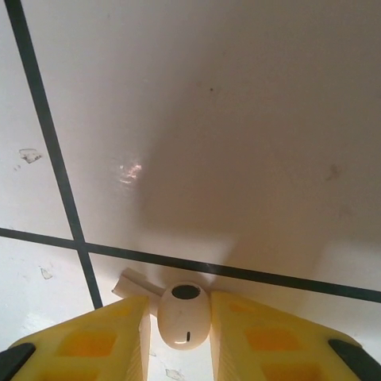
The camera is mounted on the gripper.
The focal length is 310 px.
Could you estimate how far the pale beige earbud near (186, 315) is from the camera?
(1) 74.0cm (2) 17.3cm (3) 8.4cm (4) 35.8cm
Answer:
(3)
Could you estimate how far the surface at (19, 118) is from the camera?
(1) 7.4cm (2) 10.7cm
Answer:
(1)
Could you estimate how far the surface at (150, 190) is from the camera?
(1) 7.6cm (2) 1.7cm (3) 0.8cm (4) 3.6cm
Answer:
(1)
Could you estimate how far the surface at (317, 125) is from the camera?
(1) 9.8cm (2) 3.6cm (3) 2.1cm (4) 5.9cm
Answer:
(4)
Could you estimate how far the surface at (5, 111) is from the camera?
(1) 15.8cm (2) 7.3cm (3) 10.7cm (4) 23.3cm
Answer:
(2)
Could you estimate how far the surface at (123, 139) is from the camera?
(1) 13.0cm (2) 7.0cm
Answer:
(2)
